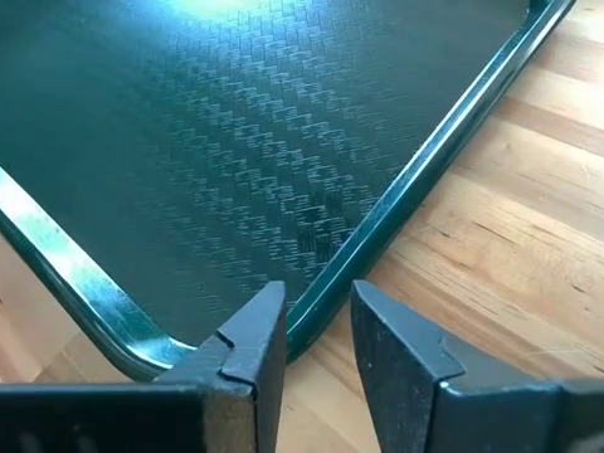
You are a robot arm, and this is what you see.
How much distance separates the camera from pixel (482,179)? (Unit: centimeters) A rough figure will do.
21 cm
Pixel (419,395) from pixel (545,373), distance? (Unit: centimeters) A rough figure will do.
13 cm
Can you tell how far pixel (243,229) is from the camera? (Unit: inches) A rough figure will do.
9 in
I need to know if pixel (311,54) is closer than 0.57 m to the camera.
yes
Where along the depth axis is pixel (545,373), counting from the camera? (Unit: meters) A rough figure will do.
0.17 m
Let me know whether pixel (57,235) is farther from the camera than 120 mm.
yes
